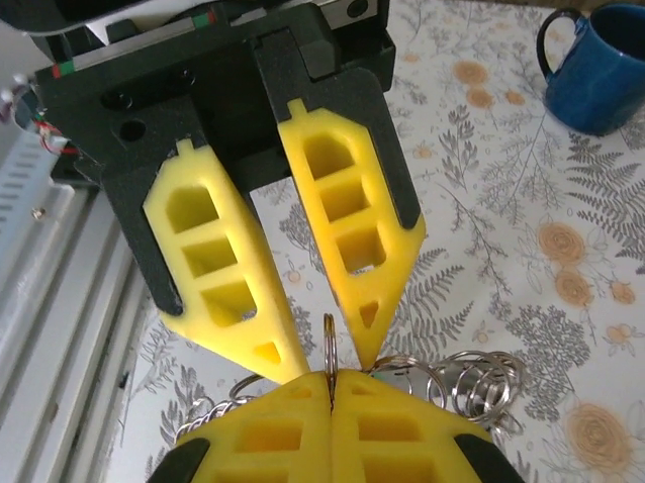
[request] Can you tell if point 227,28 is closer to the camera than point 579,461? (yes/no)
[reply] yes
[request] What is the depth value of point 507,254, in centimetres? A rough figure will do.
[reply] ~32 cm
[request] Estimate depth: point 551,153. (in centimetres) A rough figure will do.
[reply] ~38 cm
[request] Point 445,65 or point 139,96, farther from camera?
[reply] point 445,65
